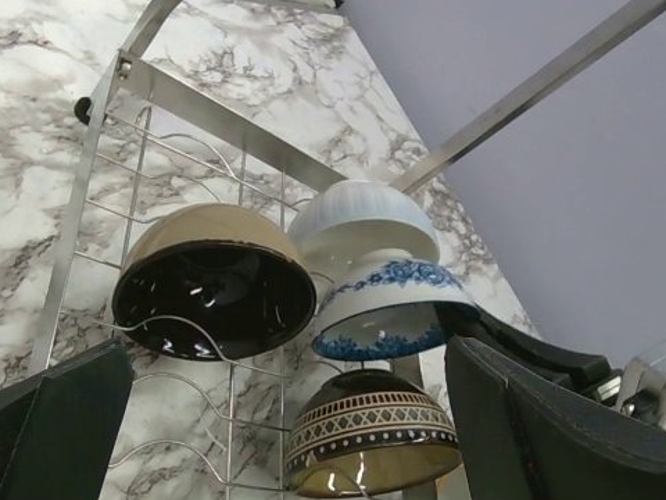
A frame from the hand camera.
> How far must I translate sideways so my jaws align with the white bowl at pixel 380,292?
Probably 50 mm right.
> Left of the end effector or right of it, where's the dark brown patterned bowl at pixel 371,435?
For the dark brown patterned bowl at pixel 371,435, it's right.
